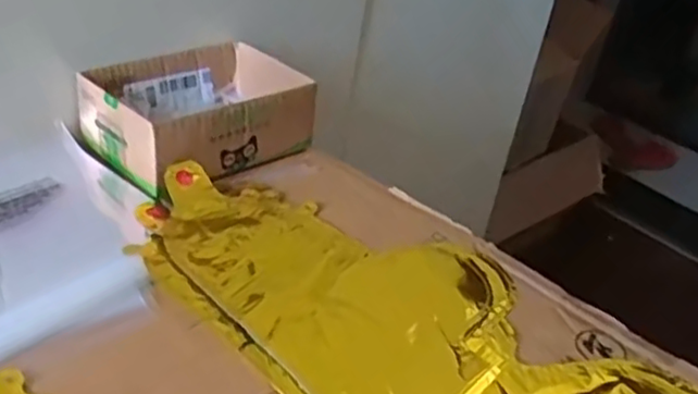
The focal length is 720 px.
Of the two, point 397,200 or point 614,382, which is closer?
point 614,382

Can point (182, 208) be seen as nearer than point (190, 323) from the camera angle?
No

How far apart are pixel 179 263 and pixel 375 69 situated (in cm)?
107.6

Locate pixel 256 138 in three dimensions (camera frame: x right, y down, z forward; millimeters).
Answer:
(-86, -54, 668)

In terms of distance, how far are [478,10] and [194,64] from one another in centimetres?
76.9

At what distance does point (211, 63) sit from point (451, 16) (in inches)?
29.86

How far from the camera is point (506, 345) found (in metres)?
0.519

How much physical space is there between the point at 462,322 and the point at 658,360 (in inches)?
5.87

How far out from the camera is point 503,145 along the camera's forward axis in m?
1.494

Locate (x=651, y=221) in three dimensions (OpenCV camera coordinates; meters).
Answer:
(1.033, 0.083, 2.468)

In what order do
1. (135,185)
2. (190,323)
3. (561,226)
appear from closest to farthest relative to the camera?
(190,323), (135,185), (561,226)

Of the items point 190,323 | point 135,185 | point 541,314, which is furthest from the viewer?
point 135,185

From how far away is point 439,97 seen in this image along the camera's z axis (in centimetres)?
151.6

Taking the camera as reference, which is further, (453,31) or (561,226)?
(561,226)

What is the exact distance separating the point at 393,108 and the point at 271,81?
0.863 metres

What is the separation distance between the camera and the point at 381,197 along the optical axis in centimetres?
66.7

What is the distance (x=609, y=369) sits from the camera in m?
0.513

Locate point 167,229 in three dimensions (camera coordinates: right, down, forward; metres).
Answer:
(-0.144, 0.026, 0.577)

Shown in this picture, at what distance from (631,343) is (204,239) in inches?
13.17

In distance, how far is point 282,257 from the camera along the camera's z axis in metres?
0.565

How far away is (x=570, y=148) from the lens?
1898 mm

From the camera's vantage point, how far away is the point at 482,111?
4.872ft

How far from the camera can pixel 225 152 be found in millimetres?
651
